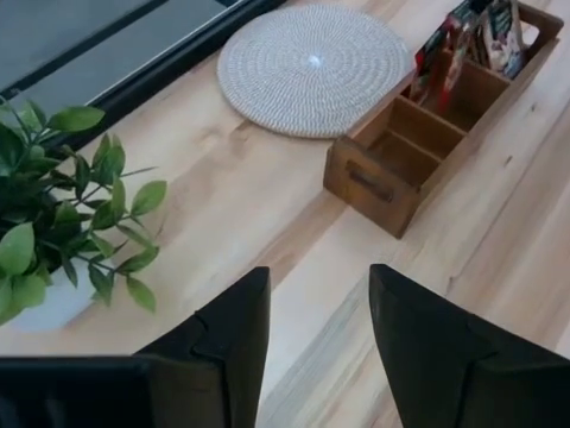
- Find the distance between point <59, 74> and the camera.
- Somewhere near 1341 mm.
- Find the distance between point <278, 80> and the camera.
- Somewhere near 384 mm.
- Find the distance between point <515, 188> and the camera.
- Somewhere near 324 mm.
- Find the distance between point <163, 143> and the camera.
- Somewhere near 354 mm.
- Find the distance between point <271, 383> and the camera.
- Somewhere near 250 mm.
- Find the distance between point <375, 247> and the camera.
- Somewhere near 299 mm.
